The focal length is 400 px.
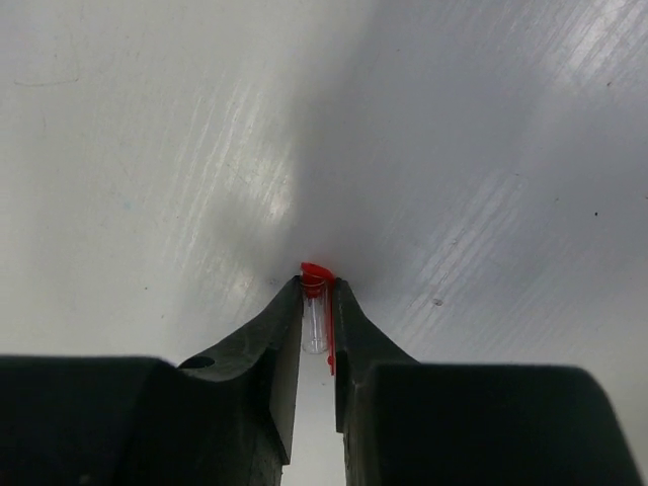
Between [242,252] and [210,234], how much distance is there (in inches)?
0.50

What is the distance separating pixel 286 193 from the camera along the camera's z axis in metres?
0.13

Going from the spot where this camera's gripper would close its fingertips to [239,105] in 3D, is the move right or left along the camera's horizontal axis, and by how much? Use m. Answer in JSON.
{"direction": "left", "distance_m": 0.023}

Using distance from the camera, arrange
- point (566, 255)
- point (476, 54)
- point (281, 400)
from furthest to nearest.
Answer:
point (566, 255) > point (476, 54) > point (281, 400)

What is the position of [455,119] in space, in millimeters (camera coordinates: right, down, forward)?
(37, -36, 119)

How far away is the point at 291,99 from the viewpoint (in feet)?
0.39

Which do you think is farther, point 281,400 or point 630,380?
point 630,380

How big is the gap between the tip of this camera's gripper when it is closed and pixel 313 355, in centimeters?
2.7

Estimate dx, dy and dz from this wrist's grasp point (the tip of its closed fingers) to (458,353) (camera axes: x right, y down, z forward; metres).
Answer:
(0.054, 0.024, 0.001)

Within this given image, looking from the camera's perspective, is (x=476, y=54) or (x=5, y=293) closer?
(x=476, y=54)

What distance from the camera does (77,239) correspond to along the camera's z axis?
0.465ft

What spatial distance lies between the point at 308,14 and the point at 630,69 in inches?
3.61

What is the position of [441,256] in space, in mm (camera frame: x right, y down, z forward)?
(37, 6, 136)

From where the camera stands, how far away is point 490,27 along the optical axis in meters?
0.11

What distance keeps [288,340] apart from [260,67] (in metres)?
0.08

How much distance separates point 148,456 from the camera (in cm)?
3.4

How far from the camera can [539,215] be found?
0.421ft

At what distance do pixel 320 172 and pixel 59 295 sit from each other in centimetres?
11.3

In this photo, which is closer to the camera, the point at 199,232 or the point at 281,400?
the point at 281,400

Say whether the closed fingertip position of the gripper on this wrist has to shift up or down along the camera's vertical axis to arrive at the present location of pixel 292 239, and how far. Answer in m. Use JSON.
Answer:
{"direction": "up", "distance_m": 0.019}

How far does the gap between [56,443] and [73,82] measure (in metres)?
0.13

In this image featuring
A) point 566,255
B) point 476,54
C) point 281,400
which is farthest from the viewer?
point 566,255

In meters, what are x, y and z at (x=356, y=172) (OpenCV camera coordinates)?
(0.008, -0.021, 0.127)

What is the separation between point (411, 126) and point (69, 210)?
0.392 feet

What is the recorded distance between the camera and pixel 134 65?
118 mm

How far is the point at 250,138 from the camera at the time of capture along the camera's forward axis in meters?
0.12

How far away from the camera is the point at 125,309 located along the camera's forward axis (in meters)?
0.15
